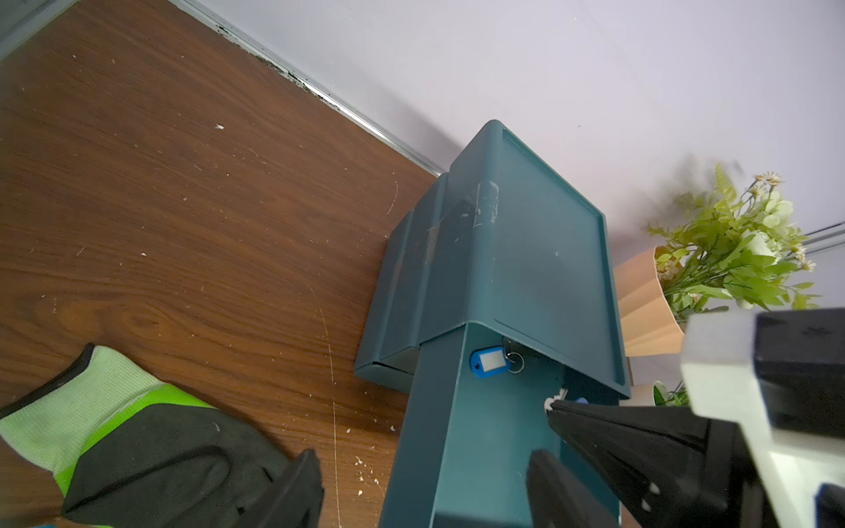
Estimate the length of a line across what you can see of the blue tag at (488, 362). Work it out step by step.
Physical size ≈ 3.7 cm
Opposite edges: (470, 366), (507, 358)
Size in the image = √((507 - 470)² + (366 - 358)²) = 38 px
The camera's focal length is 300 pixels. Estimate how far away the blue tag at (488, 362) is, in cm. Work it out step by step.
Distance = focal length × physical size / size in the image = 300 × 3.7 / 38 = 29.2 cm
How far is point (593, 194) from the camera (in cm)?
56.7
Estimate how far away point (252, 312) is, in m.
0.325
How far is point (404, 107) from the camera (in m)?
0.489
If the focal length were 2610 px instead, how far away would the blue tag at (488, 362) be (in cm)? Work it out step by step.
Distance = focal length × physical size / size in the image = 2610 × 3.7 / 38 = 254.1 cm
